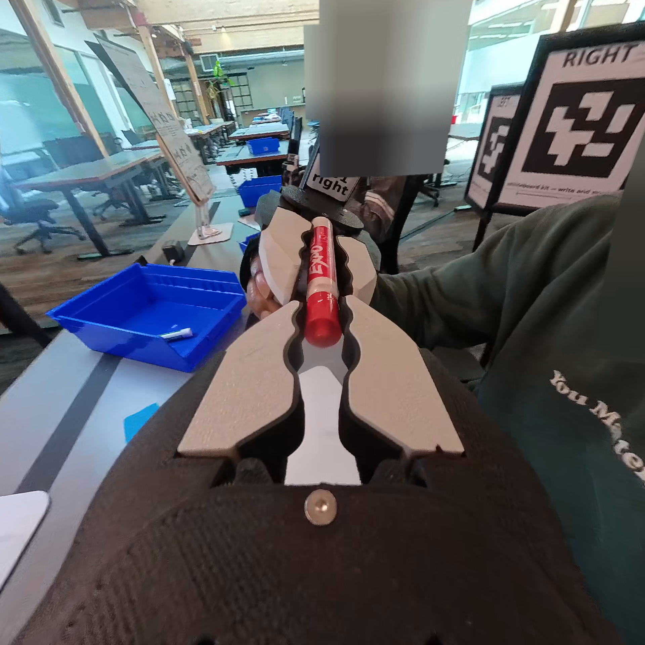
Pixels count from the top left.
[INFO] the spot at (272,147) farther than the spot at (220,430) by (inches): 103.8
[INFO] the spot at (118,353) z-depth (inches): 21.3
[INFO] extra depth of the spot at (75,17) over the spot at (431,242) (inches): 83.5
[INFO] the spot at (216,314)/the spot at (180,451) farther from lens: spot at (216,314)
